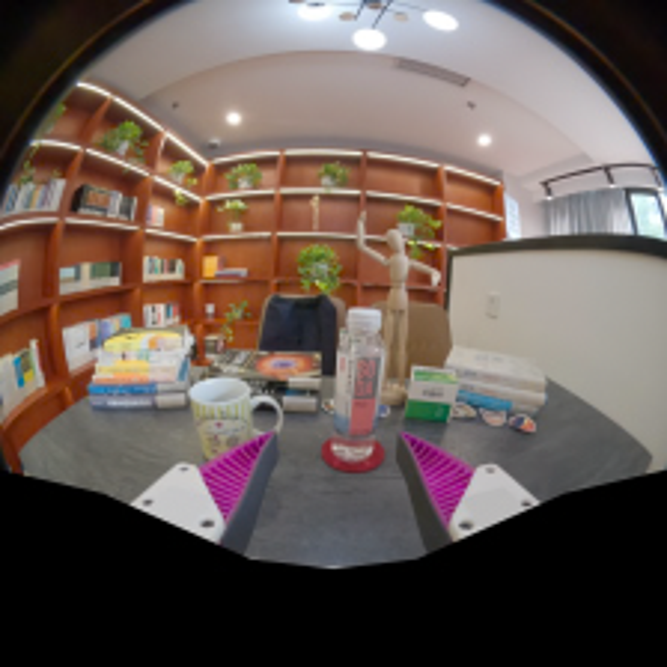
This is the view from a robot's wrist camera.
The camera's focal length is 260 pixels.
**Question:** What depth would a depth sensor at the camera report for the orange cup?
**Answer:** Not in view

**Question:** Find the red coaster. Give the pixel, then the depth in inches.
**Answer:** (355, 457), 12.0 in

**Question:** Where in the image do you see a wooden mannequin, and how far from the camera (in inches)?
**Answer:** (394, 293), 18.2 in

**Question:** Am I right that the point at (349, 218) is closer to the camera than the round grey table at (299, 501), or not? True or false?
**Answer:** False

